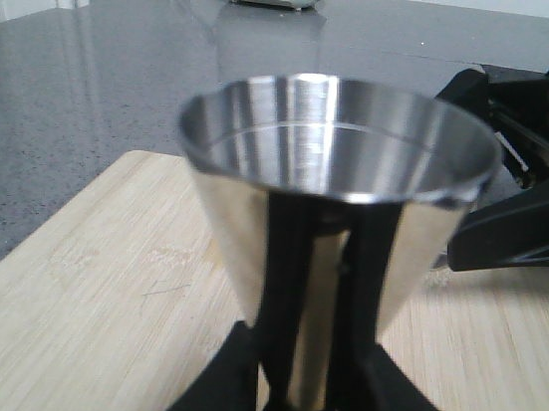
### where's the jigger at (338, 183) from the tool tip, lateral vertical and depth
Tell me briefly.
It's 0.7 cm right, 4.7 cm up and 1.2 cm back.

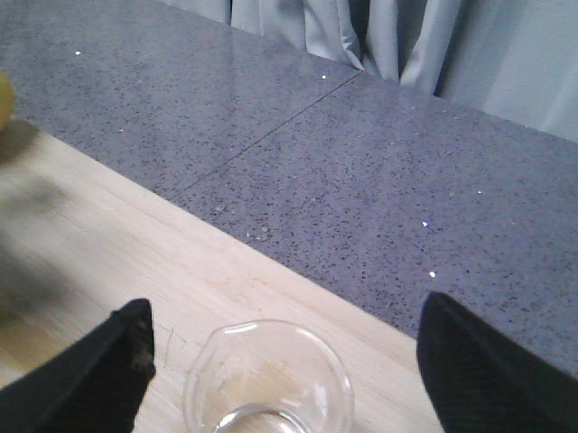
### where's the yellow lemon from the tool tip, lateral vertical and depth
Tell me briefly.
It's 18.5 cm left, 3.8 cm up and 20.4 cm forward.

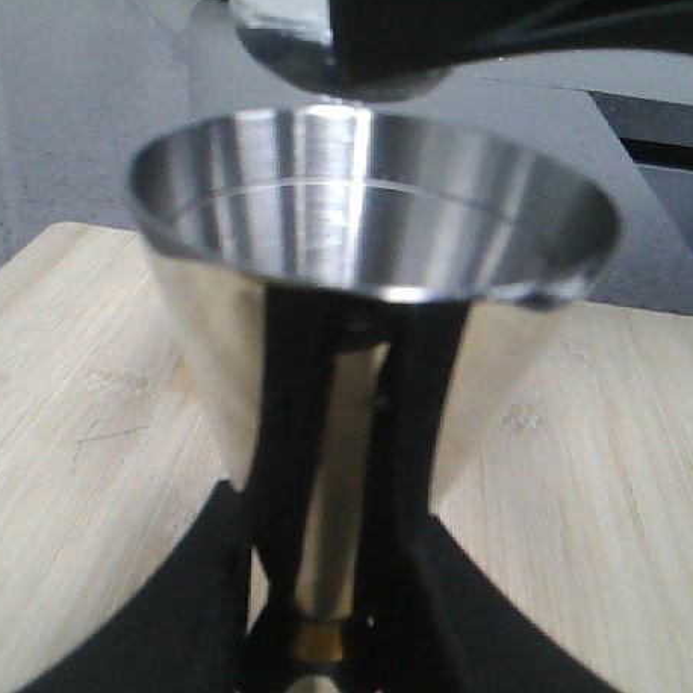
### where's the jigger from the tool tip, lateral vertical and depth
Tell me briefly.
It's 0.6 cm right, 4.7 cm up and 1.2 cm back.

